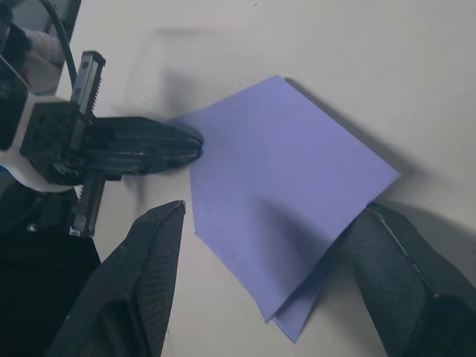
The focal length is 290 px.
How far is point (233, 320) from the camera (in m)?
0.14
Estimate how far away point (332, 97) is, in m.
0.12
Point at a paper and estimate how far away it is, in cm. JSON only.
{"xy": [283, 178], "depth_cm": 12.1}
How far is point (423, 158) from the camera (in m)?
0.09
